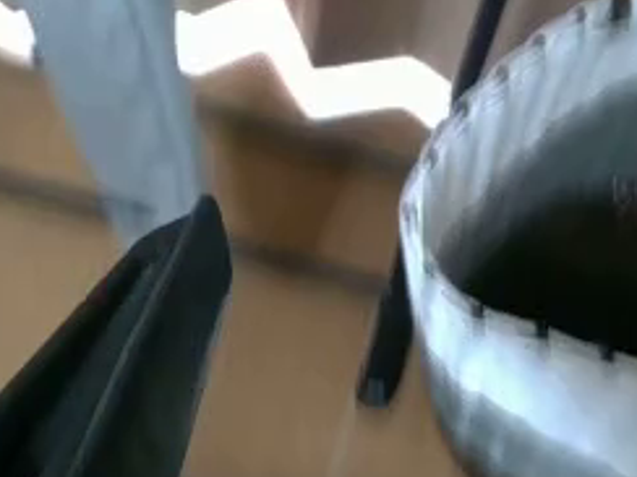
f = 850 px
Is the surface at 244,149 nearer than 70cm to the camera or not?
No.
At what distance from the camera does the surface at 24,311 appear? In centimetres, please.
84.0cm.
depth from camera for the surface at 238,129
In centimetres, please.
94.7cm.
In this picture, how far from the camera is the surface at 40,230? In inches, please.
34.5in.
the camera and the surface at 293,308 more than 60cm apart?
Yes.
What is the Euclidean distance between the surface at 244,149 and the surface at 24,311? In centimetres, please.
27.0cm.
